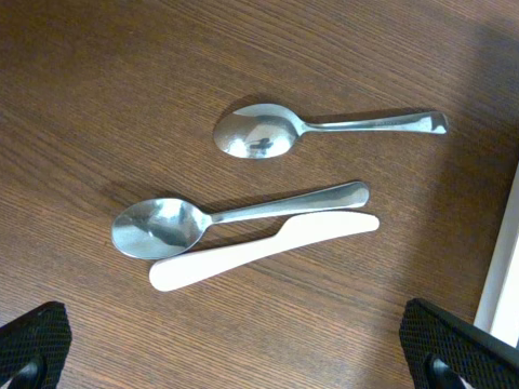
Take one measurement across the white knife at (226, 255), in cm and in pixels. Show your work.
Physical span ≈ 16.6 cm
Opposite edges: (149, 278), (365, 214)
Span in the image = sqrt((365 - 149)^2 + (278 - 214)^2) = 225 px
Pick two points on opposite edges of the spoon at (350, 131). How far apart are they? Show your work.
Physical span ≈ 18.9 cm
Opposite edges: (214, 131), (446, 131)
Span in the image = 446 - 214 = 232 px
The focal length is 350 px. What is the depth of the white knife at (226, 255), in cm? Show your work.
Depth = focal length * physical span / span in the image = 350 * 16.6 / 225 = 25.8 cm
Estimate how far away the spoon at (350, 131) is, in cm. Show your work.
Depth = focal length * physical span / span in the image = 350 * 18.9 / 232 = 28.5 cm
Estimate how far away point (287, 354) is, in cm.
25.1
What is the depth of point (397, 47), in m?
0.293
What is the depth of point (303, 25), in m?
0.287
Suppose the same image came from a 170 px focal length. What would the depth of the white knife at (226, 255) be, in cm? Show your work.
Depth = focal length * physical span / span in the image = 170 * 16.6 / 225 = 12.5 cm
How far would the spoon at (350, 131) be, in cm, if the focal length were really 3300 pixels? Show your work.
Depth = focal length * physical span / span in the image = 3300 * 18.9 / 232 = 268.8 cm
